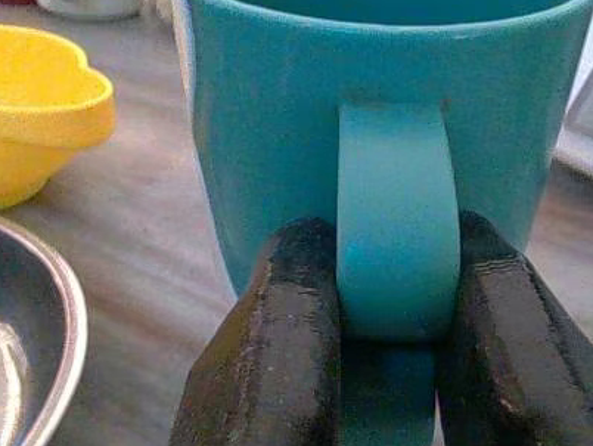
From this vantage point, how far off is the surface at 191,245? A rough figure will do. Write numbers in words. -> twenty-six centimetres
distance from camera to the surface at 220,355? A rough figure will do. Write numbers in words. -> seven centimetres
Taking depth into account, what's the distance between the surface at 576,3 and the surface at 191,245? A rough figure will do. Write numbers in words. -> nineteen centimetres
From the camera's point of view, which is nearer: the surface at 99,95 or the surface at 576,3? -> the surface at 576,3
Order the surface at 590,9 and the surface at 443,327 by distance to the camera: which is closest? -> the surface at 443,327
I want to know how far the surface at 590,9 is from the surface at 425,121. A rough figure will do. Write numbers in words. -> four centimetres
